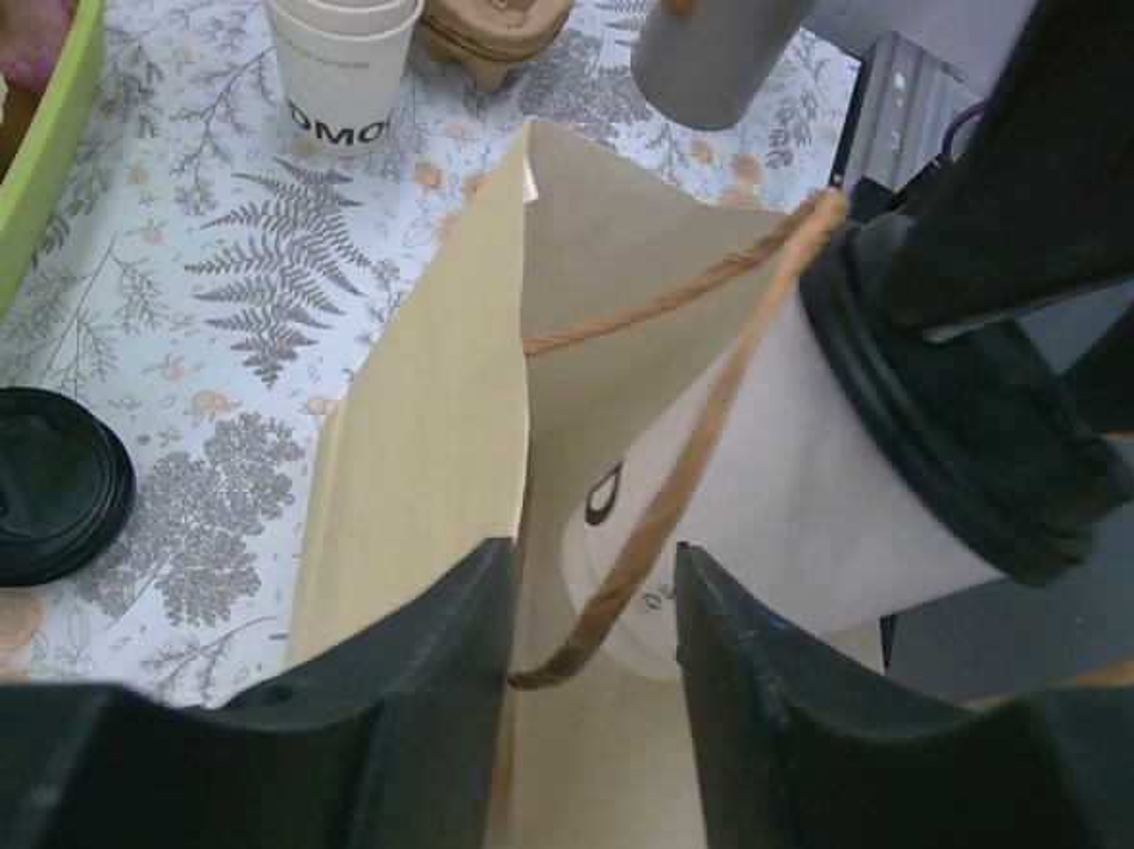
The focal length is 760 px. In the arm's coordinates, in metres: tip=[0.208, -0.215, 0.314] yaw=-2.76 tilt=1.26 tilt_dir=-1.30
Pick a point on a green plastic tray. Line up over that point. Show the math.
Green plastic tray: pixel (35, 177)
Where the gripper would land: (431, 685)
Error right in the picture ≈ -0.216 m
Error up in the picture ≈ 0.221 m
Picture right, in the arm's axes = (cos(yaw), sin(yaw)) = (cos(-2.76), sin(-2.76)) = (-0.928, -0.372)
Picture up, in the arm's axes = (-sin(yaw), cos(yaw)) = (0.372, -0.928)
Move = error right × picture right + error up × picture up = -0.216 × (-0.928, -0.372) + 0.221 × (0.372, -0.928) = (0.283, -0.125) m
Target = tip + move = (0.208, -0.215) + (0.283, -0.125) = (0.491, -0.340) m
Length of the move = √(0.283² + (-0.125)²) = 0.309 m
Lined up already (within 0.02 m)? 0.309 ≥ 0.02, so no
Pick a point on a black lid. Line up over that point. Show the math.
Black lid: pixel (66, 469)
Where the gripper would land: (431, 685)
Error right in the picture ≈ -0.187 m
Error up in the picture ≈ 0.091 m
Picture right, in the arm's axes = (cos(yaw), sin(yaw)) = (cos(-2.76), sin(-2.76)) = (-0.928, -0.372)
Picture up, in the arm's axes = (-sin(yaw), cos(yaw)) = (0.372, -0.928)
Move = error right × picture right + error up × picture up = -0.187 × (-0.928, -0.372) + 0.091 × (0.372, -0.928) = (0.207, -0.015) m
Target = tip + move = (0.208, -0.215) + (0.207, -0.015) = (0.415, -0.230) m
Length of the move = √(0.207² + (-0.015)²) = 0.208 m
Lined up already (within 0.02 m)? 0.208 ≥ 0.02, so no
